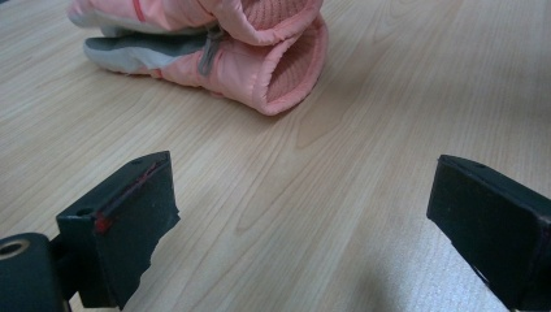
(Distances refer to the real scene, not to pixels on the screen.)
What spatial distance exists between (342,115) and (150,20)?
136 mm

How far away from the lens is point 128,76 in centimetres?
23.2

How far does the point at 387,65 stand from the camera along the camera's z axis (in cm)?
20.9

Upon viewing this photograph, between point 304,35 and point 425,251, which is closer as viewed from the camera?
point 425,251

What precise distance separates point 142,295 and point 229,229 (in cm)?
4.6

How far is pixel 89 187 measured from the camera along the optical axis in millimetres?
162

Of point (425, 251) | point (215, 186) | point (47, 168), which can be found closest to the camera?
point (425, 251)

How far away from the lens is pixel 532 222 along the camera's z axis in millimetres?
59

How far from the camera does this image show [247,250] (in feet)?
0.428

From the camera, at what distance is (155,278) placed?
0.126m

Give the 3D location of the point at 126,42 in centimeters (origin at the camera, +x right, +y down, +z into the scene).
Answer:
(-11.3, -8.7, 21.3)

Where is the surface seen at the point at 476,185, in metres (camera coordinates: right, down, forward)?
(0.053, 0.008, 0.075)

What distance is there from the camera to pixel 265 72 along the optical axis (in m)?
0.158

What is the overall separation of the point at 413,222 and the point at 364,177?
0.105 ft

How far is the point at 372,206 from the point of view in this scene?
0.455ft

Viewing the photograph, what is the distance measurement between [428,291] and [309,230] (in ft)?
0.175

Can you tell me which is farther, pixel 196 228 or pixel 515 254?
pixel 196 228

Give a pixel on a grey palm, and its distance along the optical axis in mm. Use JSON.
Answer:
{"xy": [139, 53], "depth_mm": 207}
